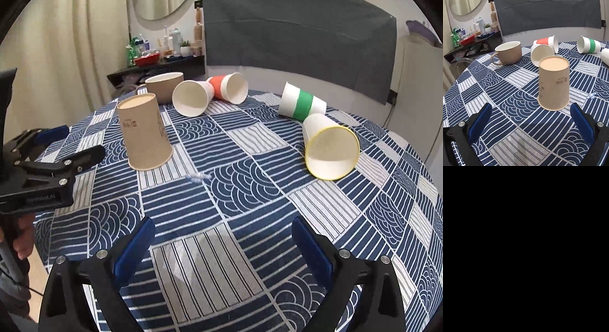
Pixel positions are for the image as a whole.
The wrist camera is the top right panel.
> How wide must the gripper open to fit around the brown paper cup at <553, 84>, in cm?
roughly 5.4 cm
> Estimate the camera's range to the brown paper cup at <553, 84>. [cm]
roughly 15.0 cm
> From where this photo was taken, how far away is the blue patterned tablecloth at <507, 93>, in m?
roughly 0.238 m
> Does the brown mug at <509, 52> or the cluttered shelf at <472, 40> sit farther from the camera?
the cluttered shelf
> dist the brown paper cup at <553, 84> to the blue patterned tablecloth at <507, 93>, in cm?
roughly 13.3 cm
